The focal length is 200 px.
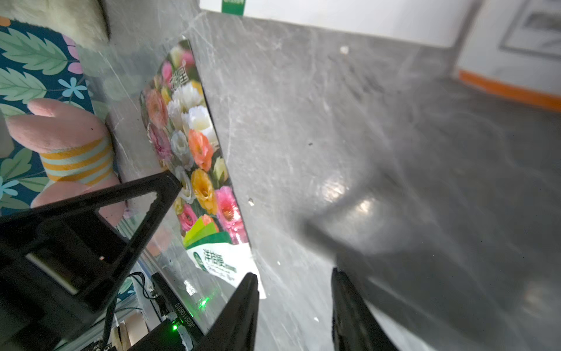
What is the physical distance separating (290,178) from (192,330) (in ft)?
0.992

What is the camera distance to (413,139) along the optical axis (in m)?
0.065

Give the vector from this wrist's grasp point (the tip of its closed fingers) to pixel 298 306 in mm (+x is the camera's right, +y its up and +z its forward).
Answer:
(3, -28, 31)

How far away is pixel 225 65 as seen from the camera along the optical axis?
106mm

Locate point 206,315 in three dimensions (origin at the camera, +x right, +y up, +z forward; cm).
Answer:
(-9.8, -16.5, 24.3)

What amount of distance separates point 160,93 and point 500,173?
0.671 ft

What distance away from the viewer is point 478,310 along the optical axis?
0.066m

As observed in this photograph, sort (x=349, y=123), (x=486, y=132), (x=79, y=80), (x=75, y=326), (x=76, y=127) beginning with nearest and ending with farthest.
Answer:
(x=486, y=132)
(x=349, y=123)
(x=75, y=326)
(x=76, y=127)
(x=79, y=80)

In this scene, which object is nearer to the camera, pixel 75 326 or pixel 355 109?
pixel 355 109

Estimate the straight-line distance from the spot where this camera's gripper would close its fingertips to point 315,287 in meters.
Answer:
0.023

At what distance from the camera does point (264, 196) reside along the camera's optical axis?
0.384ft

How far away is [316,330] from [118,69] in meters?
0.286

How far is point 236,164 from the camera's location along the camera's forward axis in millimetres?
124

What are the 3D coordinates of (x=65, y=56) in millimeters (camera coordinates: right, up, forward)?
(-357, 175, 318)

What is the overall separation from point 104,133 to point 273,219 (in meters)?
0.307

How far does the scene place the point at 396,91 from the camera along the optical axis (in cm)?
6.4

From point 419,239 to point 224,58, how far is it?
11.9cm

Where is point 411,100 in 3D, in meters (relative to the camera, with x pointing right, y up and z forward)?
(0.040, 0.021, 0.062)

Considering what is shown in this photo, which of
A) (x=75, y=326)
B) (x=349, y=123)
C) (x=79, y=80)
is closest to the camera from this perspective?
(x=349, y=123)

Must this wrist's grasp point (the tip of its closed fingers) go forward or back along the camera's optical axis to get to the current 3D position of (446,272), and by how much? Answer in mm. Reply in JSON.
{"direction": "back", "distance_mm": 25}

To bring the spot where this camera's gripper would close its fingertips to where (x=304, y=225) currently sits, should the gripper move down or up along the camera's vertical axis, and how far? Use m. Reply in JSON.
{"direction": "up", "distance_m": 0.025}

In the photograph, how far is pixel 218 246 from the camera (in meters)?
0.169

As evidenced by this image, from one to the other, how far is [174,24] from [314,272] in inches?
6.48

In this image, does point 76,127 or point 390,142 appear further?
point 76,127

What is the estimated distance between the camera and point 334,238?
3.71 inches

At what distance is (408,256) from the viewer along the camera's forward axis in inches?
2.97

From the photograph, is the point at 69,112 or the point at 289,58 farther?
the point at 69,112
